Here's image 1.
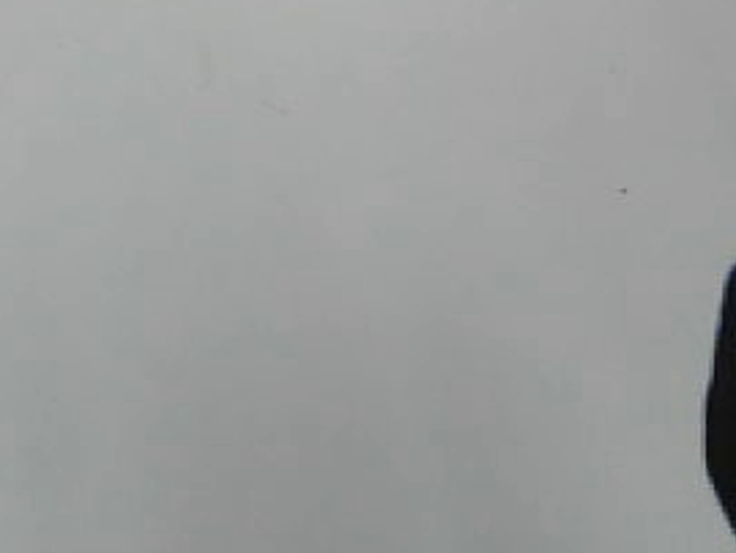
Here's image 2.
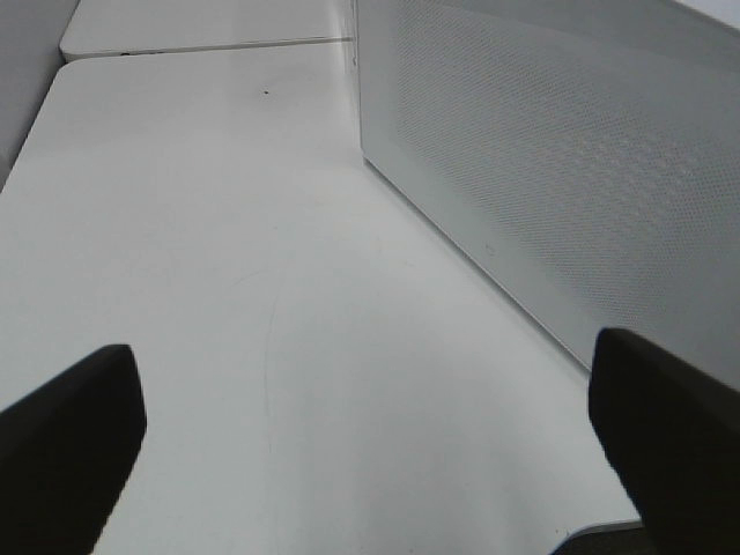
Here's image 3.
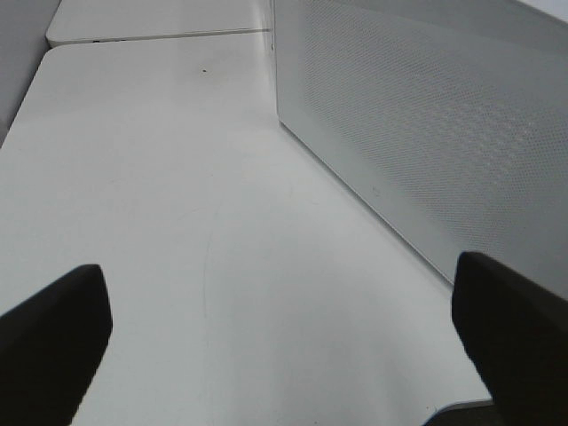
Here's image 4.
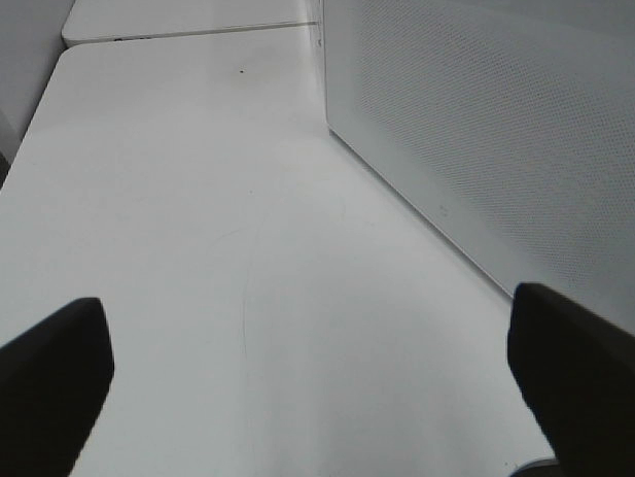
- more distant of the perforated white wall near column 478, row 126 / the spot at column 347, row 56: the spot at column 347, row 56
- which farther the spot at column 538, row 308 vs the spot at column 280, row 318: the spot at column 280, row 318
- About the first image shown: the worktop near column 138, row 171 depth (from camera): 17.3 in
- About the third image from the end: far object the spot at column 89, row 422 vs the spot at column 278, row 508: the spot at column 278, row 508
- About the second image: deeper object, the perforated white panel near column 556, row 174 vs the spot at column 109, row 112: the spot at column 109, row 112
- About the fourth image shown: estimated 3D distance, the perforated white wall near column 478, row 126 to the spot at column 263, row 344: 8.8 in
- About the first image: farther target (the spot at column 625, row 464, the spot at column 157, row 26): the spot at column 157, row 26
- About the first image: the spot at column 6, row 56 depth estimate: 18.3 in
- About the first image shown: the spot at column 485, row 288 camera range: 16.8 in
